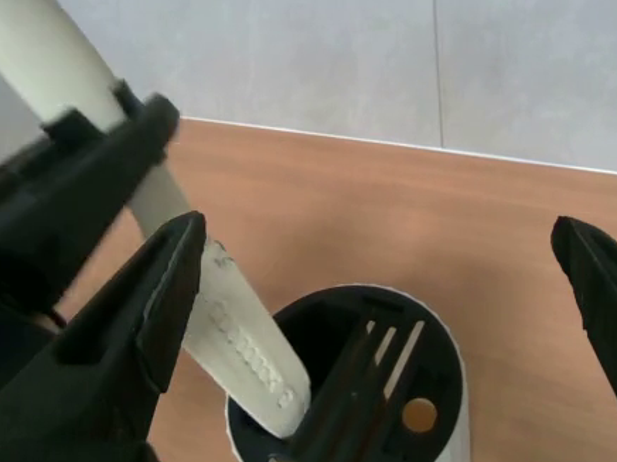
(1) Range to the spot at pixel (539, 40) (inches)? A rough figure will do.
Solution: Approximately 21 in.
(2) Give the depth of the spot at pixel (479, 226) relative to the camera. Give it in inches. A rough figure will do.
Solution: Approximately 25 in.
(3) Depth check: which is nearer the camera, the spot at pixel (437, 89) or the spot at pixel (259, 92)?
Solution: The spot at pixel (437, 89).
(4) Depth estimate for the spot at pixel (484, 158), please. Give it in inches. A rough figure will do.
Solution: Approximately 27 in.
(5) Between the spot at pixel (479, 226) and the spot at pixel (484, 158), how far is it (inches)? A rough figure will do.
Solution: Approximately 5 in.
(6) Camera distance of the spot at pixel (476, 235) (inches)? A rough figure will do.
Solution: Approximately 24 in.
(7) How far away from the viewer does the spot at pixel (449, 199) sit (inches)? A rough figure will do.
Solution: Approximately 26 in.
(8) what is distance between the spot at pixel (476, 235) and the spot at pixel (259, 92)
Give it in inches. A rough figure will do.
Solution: Approximately 19 in.
